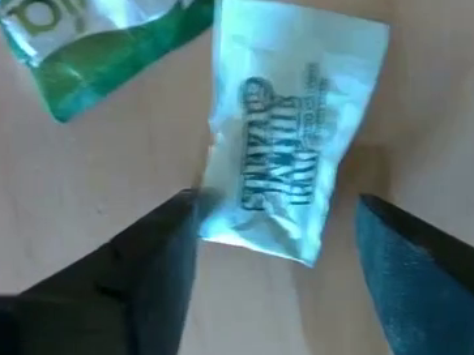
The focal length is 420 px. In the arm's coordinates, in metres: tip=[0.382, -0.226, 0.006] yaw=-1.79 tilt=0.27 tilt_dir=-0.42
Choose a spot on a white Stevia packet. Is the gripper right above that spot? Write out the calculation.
White Stevia packet: pixel (290, 132)
Where the gripper would land: (283, 215)
Error right in the image ≈ 0.001 m
Error up in the image ≈ 0.022 m
Image right, in the arm's axes = (cos(yaw), sin(yaw)) = (cos(-1.79), sin(-1.79)) = (-0.217, -0.976)
Image up, in the arm's axes = (-sin(yaw), cos(yaw)) = (0.976, -0.217)
Move = error right × image right + error up × image up = 0.001 × (-0.217, -0.976) + 0.022 × (0.976, -0.217) = (0.021, -0.006) m
Target = tip + move = (0.382, -0.226) + (0.021, -0.006) = (0.403, -0.232) m
Length of the move = √(0.021² + (-0.006)²) = 0.022 m
Lined up (within 0.02 m)? 0.022 ≥ 0.02, so no
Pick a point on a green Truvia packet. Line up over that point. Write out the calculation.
Green Truvia packet: pixel (92, 9)
Where the gripper would land: (283, 215)
Error right in the image ≈ -0.045 m
Error up in the image ≈ 0.050 m
Image right, in the arm's axes = (cos(yaw), sin(yaw)) = (cos(-1.79), sin(-1.79)) = (-0.217, -0.976)
Image up, in the arm's axes = (-sin(yaw), cos(yaw)) = (0.976, -0.217)
Move = error right × image right + error up × image up = -0.045 × (-0.217, -0.976) + 0.050 × (0.976, -0.217) = (0.059, 0.033) m
Target = tip + move = (0.382, -0.226) + (0.059, 0.033) = (0.441, -0.193) m
Length of the move = √(0.059² + 0.033²) = 0.068 m
Already lined up (within 0.02 m)? 0.068 ≥ 0.02, so no
